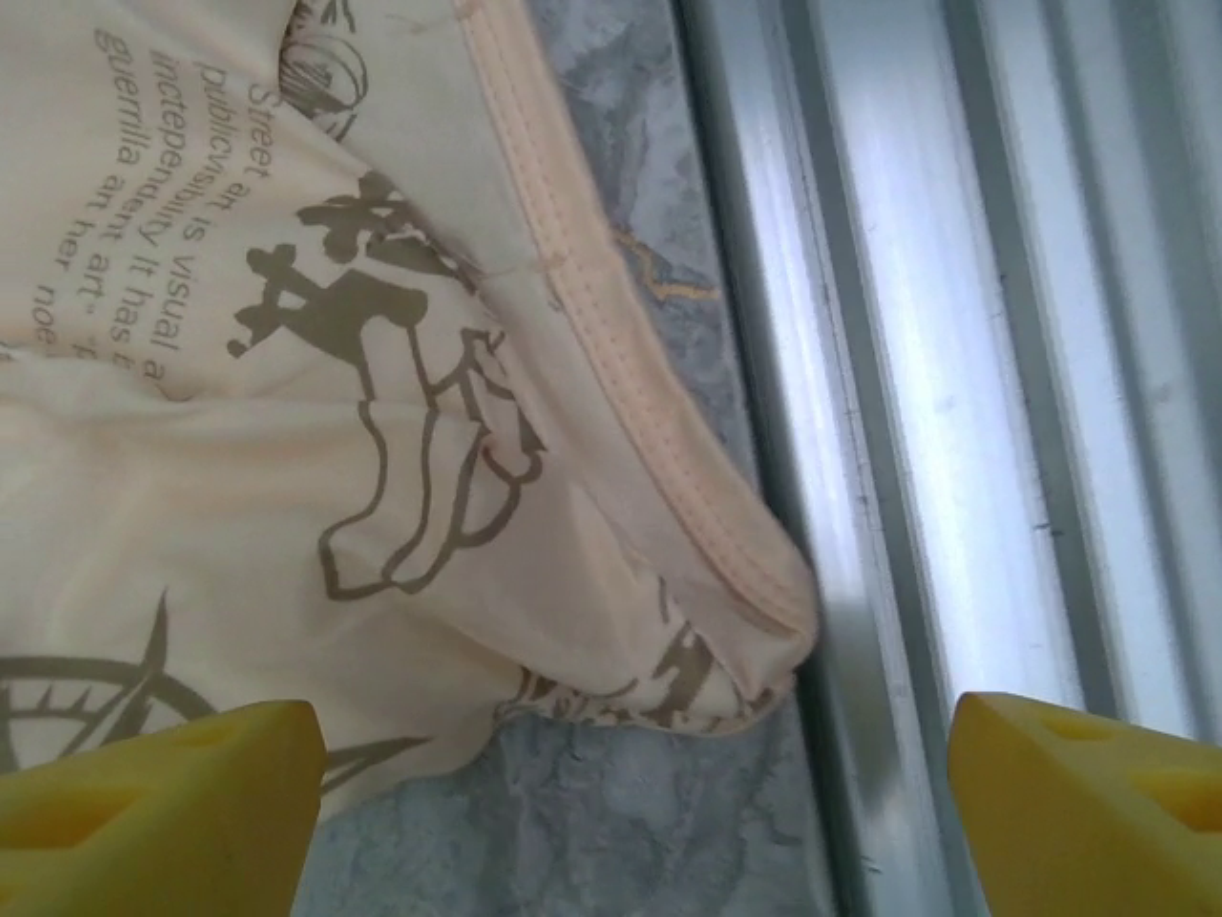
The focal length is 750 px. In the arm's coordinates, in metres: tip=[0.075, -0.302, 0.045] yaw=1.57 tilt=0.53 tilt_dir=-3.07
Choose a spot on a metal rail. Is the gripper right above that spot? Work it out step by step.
Metal rail: pixel (917, 383)
Where the gripper would land: (637, 692)
Error right in the image ≈ 0.047 m
Error up in the image ≈ 0.050 m
Image right, in the arm's axes = (cos(yaw), sin(yaw)) = (cos(1.57), sin(1.57)) = (0.001, 1.000)
Image up, in the arm's axes = (-sin(yaw), cos(yaw)) = (-1.000, 0.001)
Move = error right × image right + error up × image up = 0.047 × (0.001, 1.000) + 0.050 × (-1.000, 0.001) = (-0.050, 0.047) m
Target = tip + move = (0.075, -0.302) + (-0.050, 0.047) = (0.025, -0.255) m
Distance to move = √((-0.050)² + 0.047²) = 0.069 m
Lined up (within 0.02 m)? 0.069 ≥ 0.02, so no
